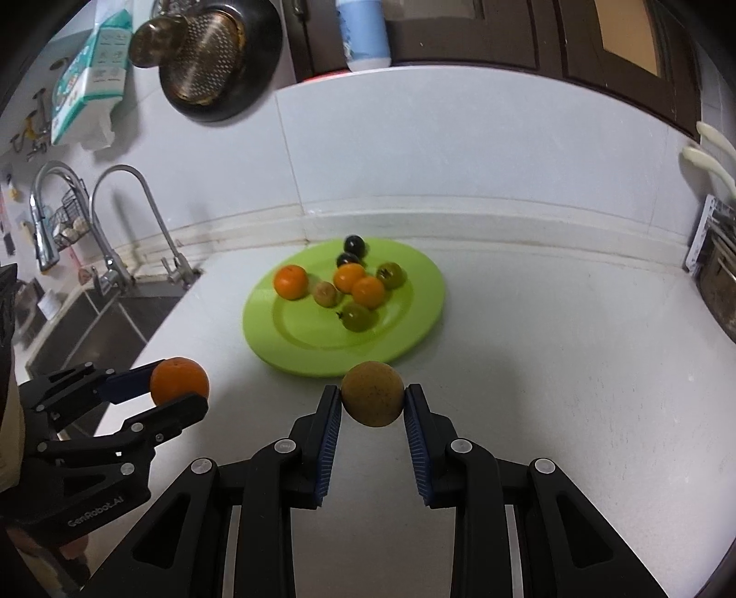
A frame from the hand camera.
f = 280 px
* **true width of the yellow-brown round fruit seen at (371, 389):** 2.6 centimeters
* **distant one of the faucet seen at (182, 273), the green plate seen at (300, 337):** the faucet
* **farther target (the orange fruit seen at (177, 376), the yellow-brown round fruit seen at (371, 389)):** the orange fruit
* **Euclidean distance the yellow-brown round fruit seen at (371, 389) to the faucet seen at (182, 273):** 45.0 centimeters
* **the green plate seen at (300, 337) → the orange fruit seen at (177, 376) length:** 14.4 centimeters
